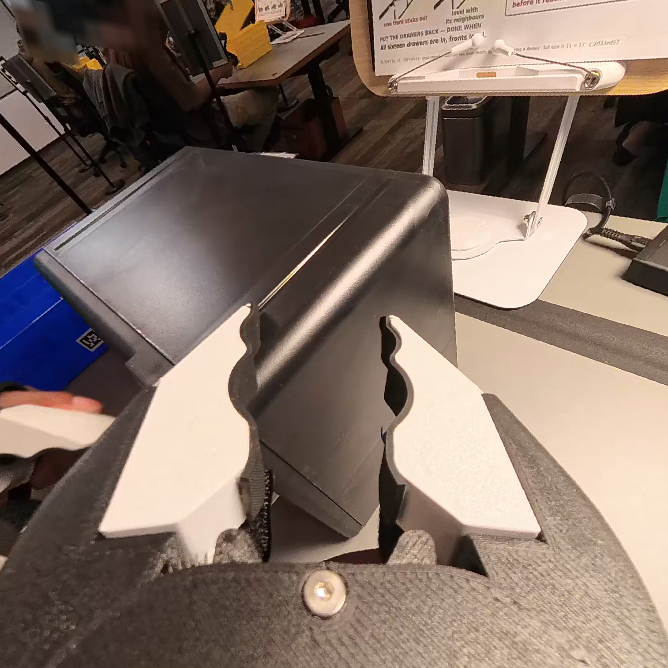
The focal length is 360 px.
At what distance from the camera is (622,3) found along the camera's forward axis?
265 mm

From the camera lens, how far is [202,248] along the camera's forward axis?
200 mm

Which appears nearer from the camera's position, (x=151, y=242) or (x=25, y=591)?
(x=25, y=591)

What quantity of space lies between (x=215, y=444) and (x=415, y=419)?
46 mm

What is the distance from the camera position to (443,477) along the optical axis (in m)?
0.071

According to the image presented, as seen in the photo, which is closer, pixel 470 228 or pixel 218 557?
pixel 218 557

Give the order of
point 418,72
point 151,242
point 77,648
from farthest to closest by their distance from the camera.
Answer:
point 418,72 > point 151,242 > point 77,648

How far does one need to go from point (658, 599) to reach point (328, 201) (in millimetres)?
306

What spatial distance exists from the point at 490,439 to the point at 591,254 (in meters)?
0.398

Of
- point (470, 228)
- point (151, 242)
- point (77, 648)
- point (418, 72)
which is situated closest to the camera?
point (77, 648)

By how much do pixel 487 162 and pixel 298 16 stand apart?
388.5cm

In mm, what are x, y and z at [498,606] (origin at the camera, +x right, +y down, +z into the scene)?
(23, 38, 48)

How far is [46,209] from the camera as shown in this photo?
4.062m

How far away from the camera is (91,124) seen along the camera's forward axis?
3.805 meters

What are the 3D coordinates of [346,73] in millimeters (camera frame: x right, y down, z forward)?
(116, -2595, 3705)

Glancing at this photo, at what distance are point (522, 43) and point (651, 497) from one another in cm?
37.0

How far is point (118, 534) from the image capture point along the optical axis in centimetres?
5.8

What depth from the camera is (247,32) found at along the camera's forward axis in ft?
7.627

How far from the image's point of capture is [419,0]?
352mm

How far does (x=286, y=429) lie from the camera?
5.84 inches

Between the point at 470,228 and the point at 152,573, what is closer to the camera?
the point at 152,573

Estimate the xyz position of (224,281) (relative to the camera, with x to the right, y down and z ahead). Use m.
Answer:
(-0.054, -0.025, 0.175)

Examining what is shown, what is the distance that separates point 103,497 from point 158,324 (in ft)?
0.387
